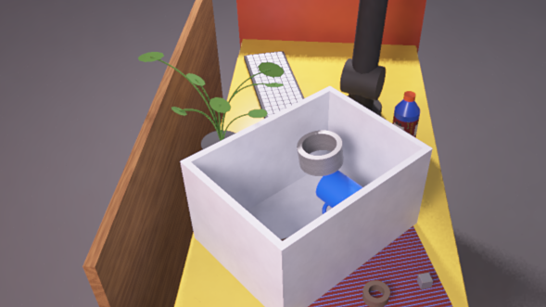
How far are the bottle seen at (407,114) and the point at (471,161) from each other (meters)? 1.30 meters
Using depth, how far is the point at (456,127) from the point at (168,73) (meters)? 1.77 meters
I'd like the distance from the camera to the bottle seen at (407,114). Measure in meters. 1.38 meters
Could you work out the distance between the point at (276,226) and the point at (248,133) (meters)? 0.23 meters
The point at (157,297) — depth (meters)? 1.32 meters
